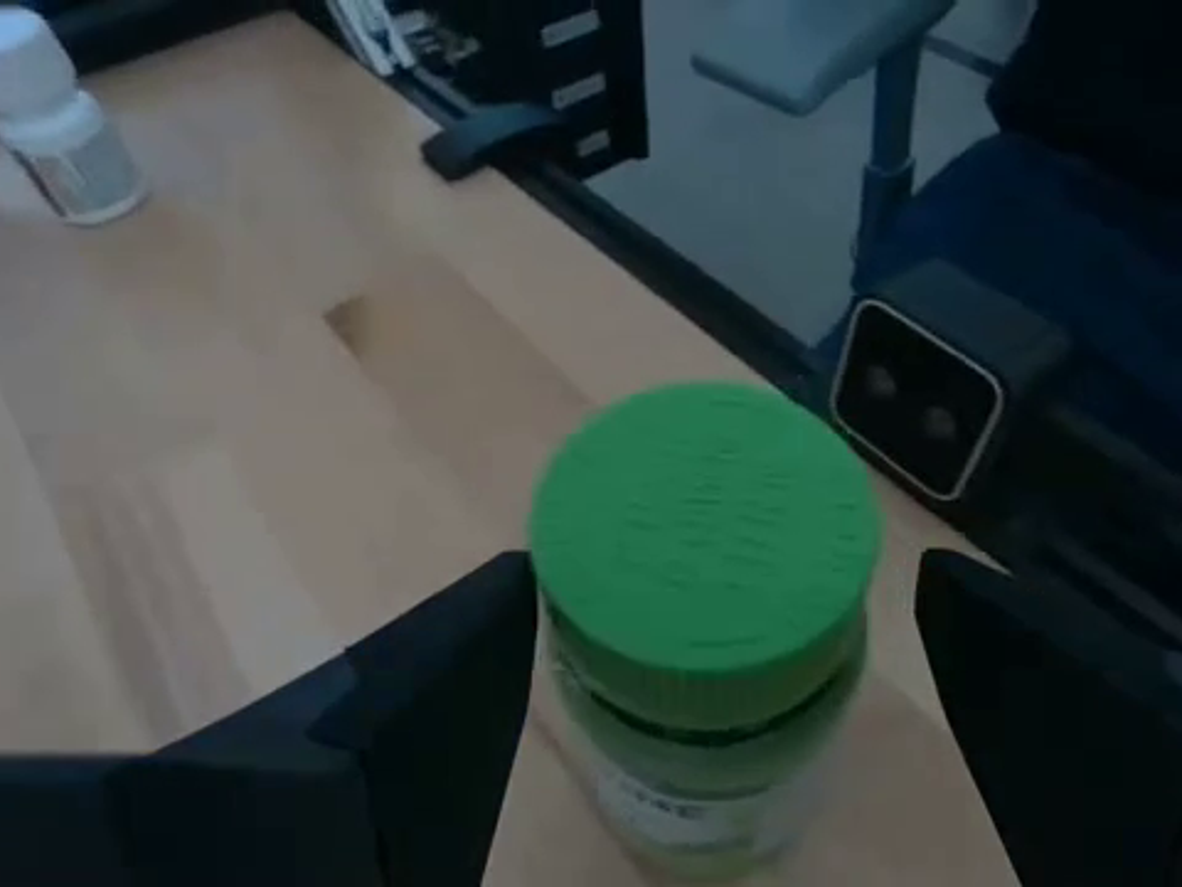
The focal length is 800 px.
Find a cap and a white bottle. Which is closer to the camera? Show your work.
Cap: pixel (703, 516), depth: about 9.1 cm
White bottle: pixel (6, 60), depth: about 26.6 cm
Depths: 9.1 < 26.6
Closer to the camera: cap
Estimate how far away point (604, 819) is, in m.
0.165
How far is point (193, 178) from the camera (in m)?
0.330
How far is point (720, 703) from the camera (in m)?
0.083
